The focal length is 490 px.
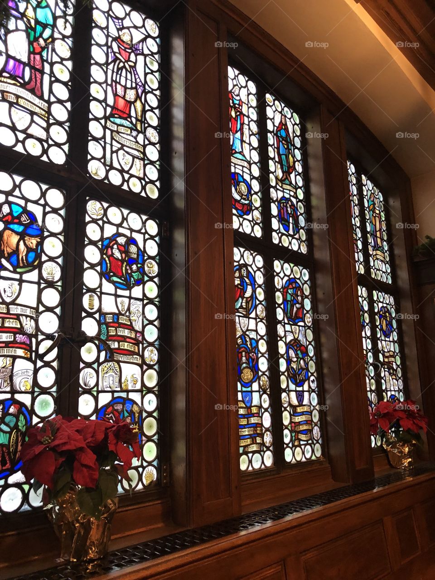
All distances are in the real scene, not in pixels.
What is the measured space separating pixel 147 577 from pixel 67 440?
1.84ft

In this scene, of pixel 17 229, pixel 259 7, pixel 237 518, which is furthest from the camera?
pixel 259 7

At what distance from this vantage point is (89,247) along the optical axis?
95.0 inches

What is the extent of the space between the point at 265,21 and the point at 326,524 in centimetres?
339

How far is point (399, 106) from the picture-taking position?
15.6 ft

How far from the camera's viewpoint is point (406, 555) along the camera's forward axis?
3244 millimetres

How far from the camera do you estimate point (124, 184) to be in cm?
269

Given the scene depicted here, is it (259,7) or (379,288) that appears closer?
(259,7)

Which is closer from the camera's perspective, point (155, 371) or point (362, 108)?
point (155, 371)

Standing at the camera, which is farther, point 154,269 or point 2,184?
point 154,269

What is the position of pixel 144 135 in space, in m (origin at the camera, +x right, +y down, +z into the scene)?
(-0.42, -0.90, 2.88)

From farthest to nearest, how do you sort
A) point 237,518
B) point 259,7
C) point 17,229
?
1. point 259,7
2. point 237,518
3. point 17,229

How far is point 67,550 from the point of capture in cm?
178

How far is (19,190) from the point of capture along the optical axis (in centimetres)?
219

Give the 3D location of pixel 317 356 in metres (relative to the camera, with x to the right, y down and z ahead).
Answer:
(0.79, 0.52, 3.87)

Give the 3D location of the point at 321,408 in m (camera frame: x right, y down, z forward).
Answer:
(0.79, 0.90, 3.77)

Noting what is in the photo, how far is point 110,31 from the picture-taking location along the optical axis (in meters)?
2.83

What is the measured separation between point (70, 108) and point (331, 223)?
2331 millimetres

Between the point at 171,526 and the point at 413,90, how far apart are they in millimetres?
4199

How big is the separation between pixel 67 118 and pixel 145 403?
1495mm

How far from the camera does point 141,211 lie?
272 centimetres

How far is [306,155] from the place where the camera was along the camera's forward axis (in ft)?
14.2

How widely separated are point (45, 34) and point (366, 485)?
11.2 feet
